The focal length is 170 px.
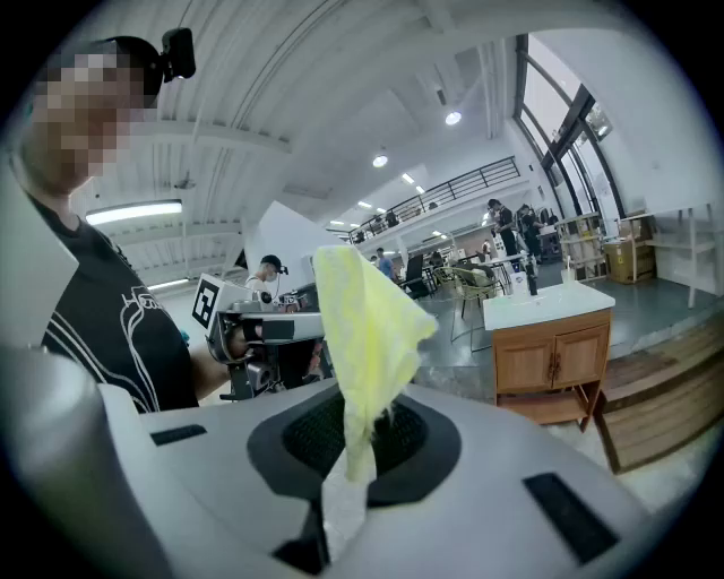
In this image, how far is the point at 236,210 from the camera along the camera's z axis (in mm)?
2355

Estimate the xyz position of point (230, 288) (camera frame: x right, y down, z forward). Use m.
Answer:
(-0.152, -0.004, 0.170)

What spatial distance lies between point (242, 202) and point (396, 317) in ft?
10.50

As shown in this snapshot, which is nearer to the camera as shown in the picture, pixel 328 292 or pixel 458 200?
pixel 328 292

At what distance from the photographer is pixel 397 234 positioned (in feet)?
22.13

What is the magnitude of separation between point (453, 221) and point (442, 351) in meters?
5.74

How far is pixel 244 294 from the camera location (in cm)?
19.0

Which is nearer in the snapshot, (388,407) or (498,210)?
(388,407)

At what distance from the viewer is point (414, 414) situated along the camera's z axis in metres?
0.07

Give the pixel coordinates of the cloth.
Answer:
(365,321)

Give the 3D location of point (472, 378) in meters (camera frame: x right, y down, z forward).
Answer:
(0.818, 0.633, 1.054)

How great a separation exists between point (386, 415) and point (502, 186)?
7.20m

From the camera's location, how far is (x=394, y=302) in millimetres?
95

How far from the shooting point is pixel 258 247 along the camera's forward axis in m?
2.81

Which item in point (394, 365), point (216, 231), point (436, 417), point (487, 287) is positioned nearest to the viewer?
point (436, 417)

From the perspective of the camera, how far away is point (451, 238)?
561.4 cm

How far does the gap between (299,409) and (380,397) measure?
4.1cm

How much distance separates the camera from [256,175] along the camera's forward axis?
178.4 centimetres
